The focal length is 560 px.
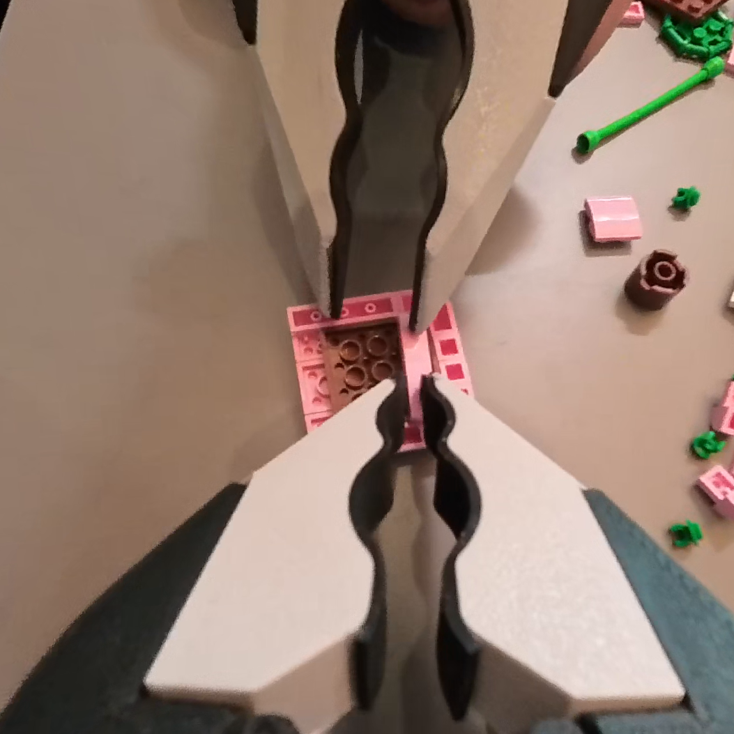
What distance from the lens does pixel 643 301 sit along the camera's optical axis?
17.7 cm

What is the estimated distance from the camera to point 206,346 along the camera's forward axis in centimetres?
17.5

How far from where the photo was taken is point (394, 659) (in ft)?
0.46

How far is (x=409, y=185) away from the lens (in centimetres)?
19.9

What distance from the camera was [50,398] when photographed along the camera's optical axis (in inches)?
6.65

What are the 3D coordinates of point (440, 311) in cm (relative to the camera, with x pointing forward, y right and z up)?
(17.0, 2.4, 1.5)

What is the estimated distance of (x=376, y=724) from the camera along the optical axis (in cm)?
13.3

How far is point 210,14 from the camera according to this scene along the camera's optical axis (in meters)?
0.23

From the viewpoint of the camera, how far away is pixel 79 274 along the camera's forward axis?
0.607 ft

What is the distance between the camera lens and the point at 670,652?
2.41 inches
